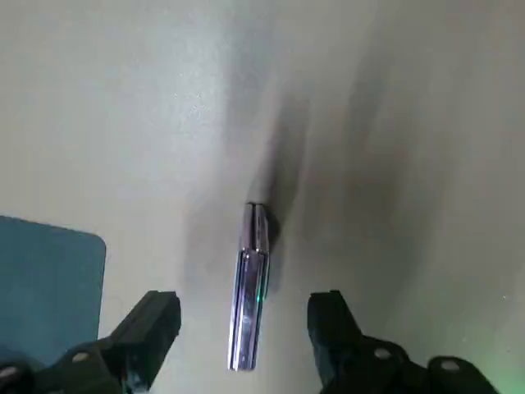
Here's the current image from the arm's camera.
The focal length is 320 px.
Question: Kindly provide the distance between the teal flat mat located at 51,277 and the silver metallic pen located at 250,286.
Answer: roughly 18.7 cm

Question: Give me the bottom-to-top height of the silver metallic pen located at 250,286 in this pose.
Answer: roughly 8.7 cm

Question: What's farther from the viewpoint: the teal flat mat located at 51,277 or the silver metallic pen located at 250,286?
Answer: the teal flat mat

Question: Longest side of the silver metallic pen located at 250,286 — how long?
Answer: roughly 10.7 cm

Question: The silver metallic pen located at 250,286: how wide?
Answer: roughly 1.7 cm

